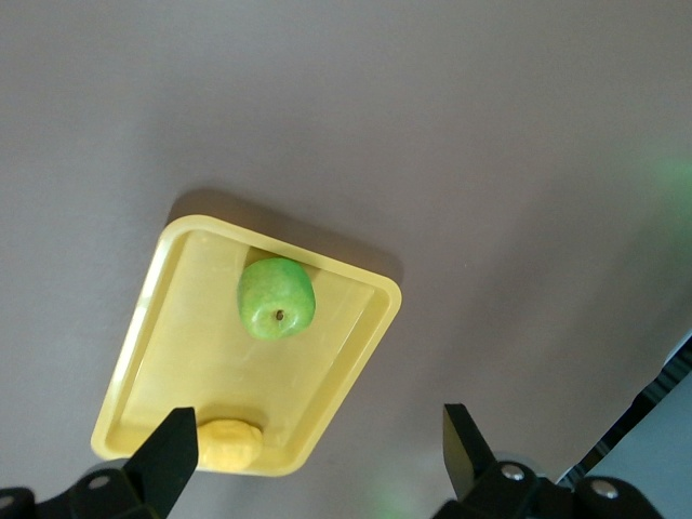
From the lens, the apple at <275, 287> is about 39.2 centimeters away.
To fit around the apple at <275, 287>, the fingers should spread 7.3 centimeters.
